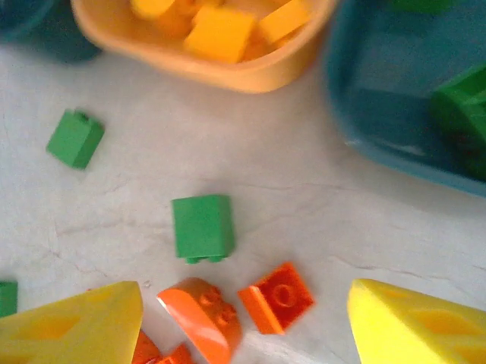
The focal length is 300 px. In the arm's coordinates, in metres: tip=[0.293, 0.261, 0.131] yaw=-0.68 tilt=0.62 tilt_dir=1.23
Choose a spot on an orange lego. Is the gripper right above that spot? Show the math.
Orange lego: at (276, 299)
Going straight down, the gripper lands at: (283, 253)
Error right in the picture ≈ -0.003 m
Error up in the picture ≈ -0.026 m
Picture right, in the arm's axes = (cos(yaw), sin(yaw)) = (cos(-0.68), sin(-0.68)) = (0.778, -0.629)
Picture up, in the arm's axes = (-sin(yaw), cos(yaw)) = (0.629, 0.778)
Move = error right * picture right + error up * picture up = -0.003 * (0.778, -0.629) + (-0.026) * (0.629, 0.778) = (-0.019, -0.018) m
Target = tip + move = (0.293, 0.261) + (-0.019, -0.018) = (0.274, 0.243) m
Length of the move = sqrt((-0.019)^2 + (-0.018)^2) = 0.026 m
Lined up (within 0.02 m)? 0.026 >= 0.02, so no
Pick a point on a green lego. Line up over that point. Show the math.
Green lego: at (205, 235)
Going straight down, the gripper lands at: (283, 253)
Error right in the picture ≈ -0.045 m
Error up in the picture ≈ 0.014 m
Picture right, in the arm's axes = (cos(yaw), sin(yaw)) = (cos(-0.68), sin(-0.68)) = (0.778, -0.629)
Picture up, in the arm's axes = (-sin(yaw), cos(yaw)) = (0.629, 0.778)
Move = error right * picture right + error up * picture up = -0.045 * (0.778, -0.629) + 0.014 * (0.629, 0.778) = (-0.026, 0.039) m
Target = tip + move = (0.293, 0.261) + (-0.026, 0.039) = (0.267, 0.300) m
Length of the move = sqrt((-0.026)^2 + 0.039^2) = 0.047 m
Lined up before moving (within 0.02 m)? 0.047 >= 0.02, so no
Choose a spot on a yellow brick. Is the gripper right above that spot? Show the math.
Yellow brick: at (291, 15)
Going straight down, the gripper lands at: (283, 253)
Error right in the picture ≈ 0.013 m
Error up in the picture ≈ 0.157 m
Picture right, in the arm's axes = (cos(yaw), sin(yaw)) = (cos(-0.68), sin(-0.68)) = (0.778, -0.629)
Picture up, in the arm's axes = (-sin(yaw), cos(yaw)) = (0.629, 0.778)
Move = error right * picture right + error up * picture up = 0.013 * (0.778, -0.629) + 0.157 * (0.629, 0.778) = (0.109, 0.114) m
Target = tip + move = (0.293, 0.261) + (0.109, 0.114) = (0.402, 0.375) m
Length of the move = sqrt(0.109^2 + 0.114^2) = 0.158 m
Lined up (within 0.02 m)? 0.158 >= 0.02, so no
